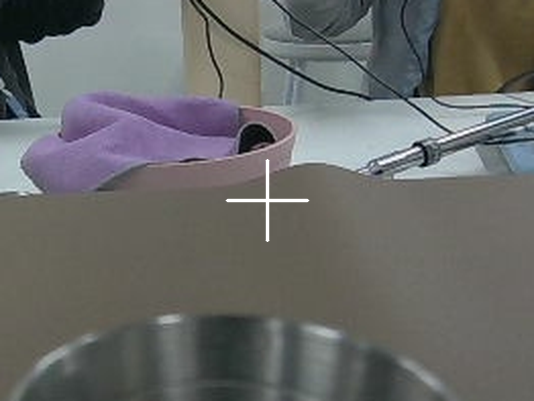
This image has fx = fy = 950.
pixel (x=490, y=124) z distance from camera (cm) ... 95
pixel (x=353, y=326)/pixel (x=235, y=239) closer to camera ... pixel (x=353, y=326)
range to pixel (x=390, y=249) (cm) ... 48
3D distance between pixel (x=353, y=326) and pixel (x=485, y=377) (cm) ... 6
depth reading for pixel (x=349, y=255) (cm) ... 47
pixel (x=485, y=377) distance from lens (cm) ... 36
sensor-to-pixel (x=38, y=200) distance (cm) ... 57
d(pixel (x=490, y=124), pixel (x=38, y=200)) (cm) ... 52
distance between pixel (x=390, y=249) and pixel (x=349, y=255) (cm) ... 2
